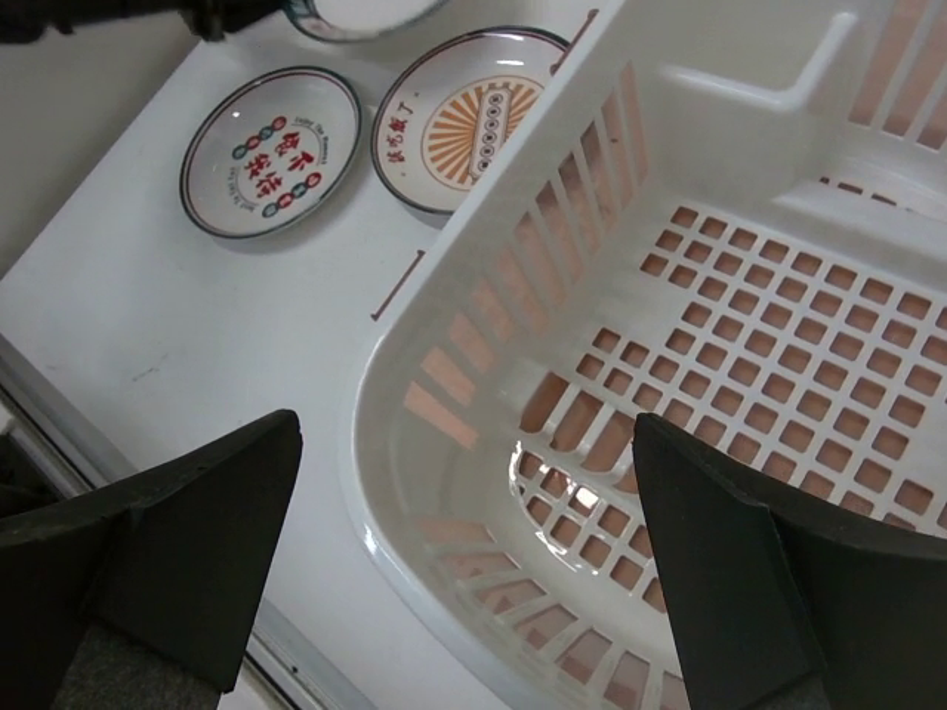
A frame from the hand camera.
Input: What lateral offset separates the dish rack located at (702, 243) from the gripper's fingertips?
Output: Right 15.6 centimeters.
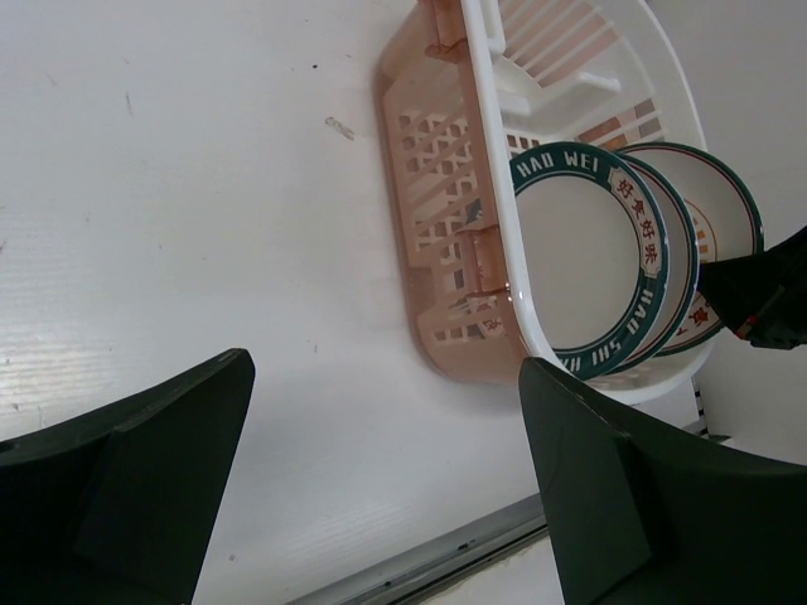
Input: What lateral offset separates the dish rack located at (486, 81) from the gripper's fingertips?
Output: Right 5.9 centimeters.
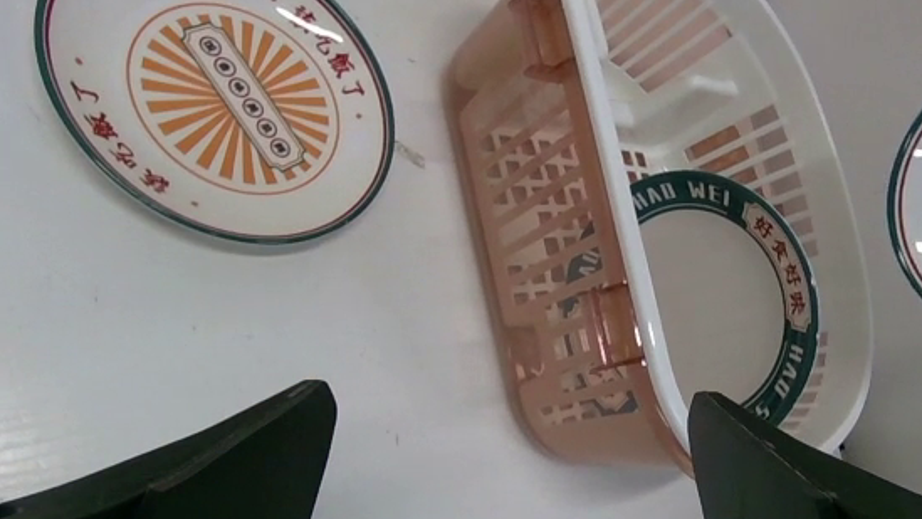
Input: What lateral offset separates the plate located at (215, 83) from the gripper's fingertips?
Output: Left 18.7 centimeters.
